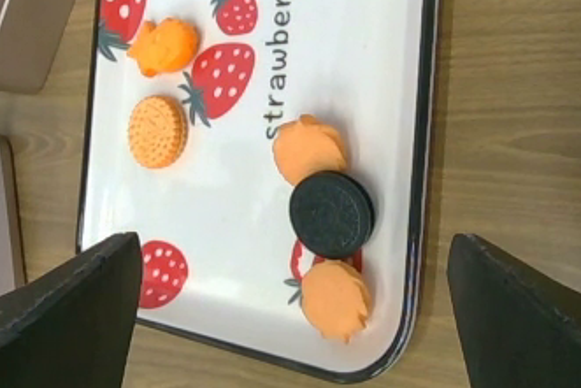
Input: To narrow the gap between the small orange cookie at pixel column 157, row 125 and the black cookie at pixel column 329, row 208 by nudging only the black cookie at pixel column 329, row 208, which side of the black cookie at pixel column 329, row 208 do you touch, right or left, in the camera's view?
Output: right
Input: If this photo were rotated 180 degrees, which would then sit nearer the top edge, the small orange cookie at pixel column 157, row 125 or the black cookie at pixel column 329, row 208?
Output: the black cookie
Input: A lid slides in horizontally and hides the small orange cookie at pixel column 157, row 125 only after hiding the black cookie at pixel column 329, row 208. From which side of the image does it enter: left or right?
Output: right
